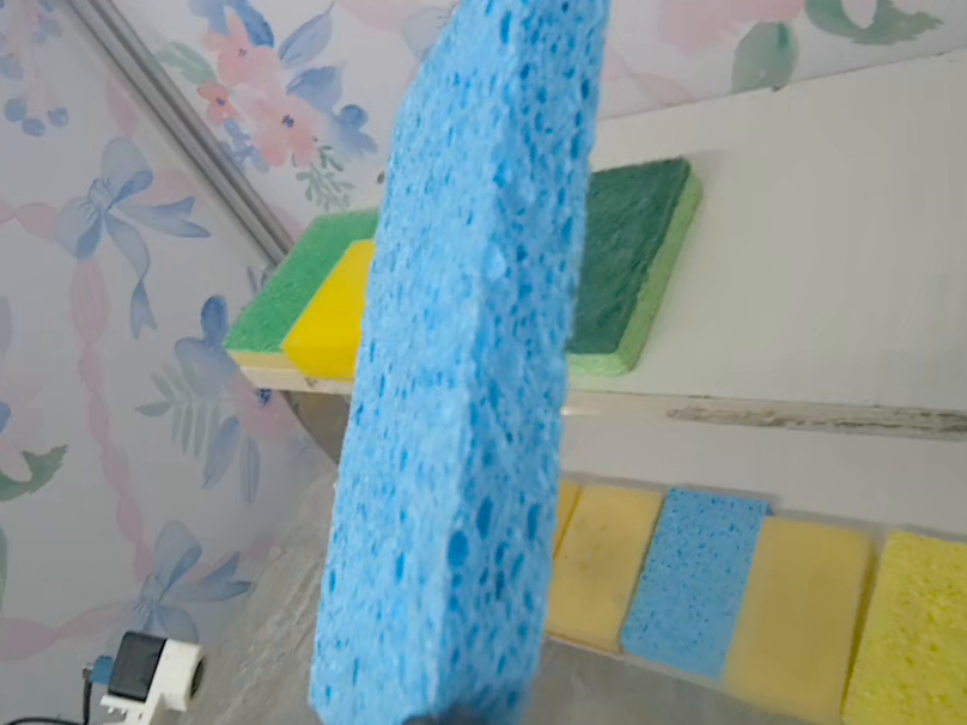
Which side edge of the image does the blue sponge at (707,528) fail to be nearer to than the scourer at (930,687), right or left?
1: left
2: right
2
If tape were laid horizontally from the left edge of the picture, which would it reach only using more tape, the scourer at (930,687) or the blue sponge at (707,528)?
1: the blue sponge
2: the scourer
2
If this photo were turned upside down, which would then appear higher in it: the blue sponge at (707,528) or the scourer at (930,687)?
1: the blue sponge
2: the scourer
2
